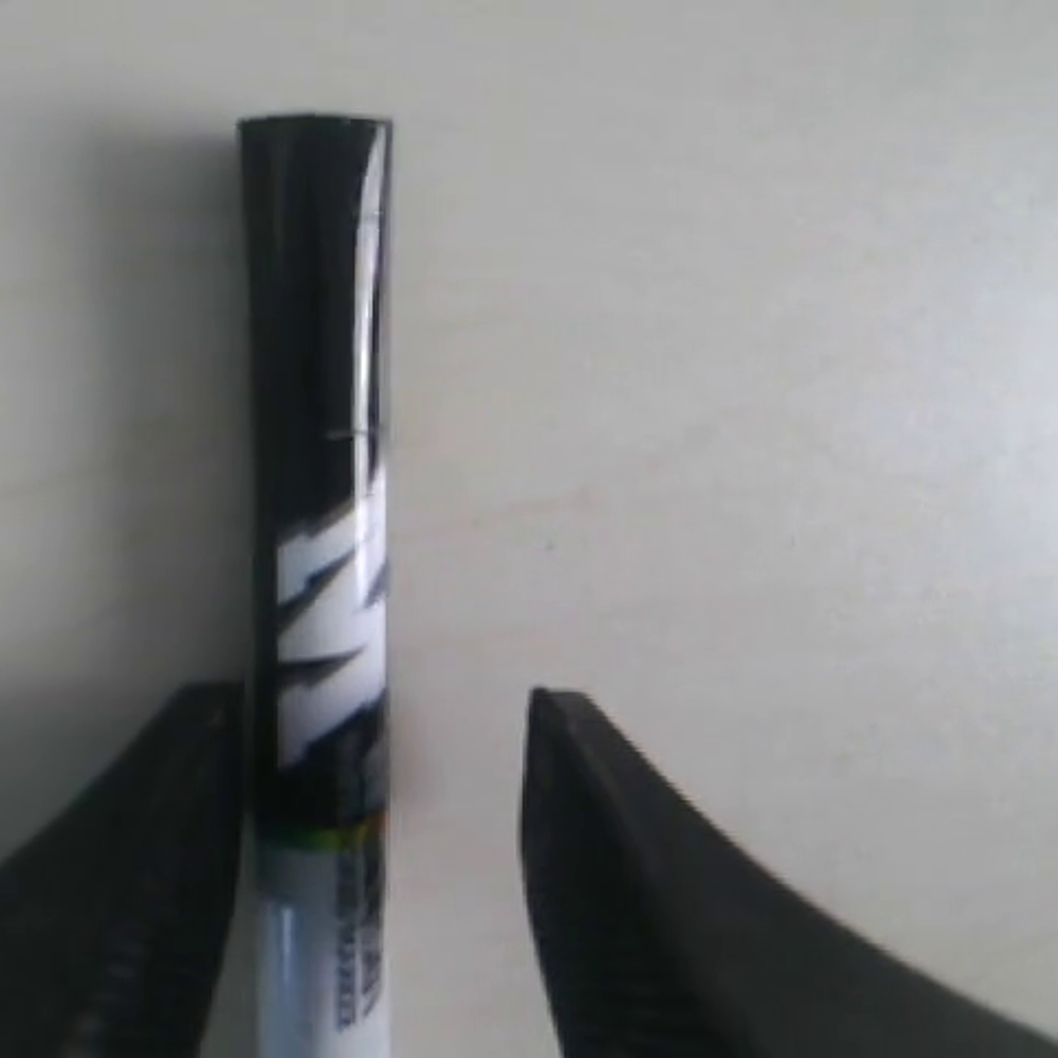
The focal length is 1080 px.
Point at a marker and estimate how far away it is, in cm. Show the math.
Pixel: (322, 441)
Edge pixels: (254, 586), (386, 586)
Size in pixels = 386 - 254 = 132 px
Physical size ≈ 1.3 cm
Depth = focal length · physical size / size in pixels = 1080 · 1.3 / 132 = 10.6 cm
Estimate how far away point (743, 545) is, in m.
0.14
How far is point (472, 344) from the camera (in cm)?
12.3
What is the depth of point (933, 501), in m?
0.14
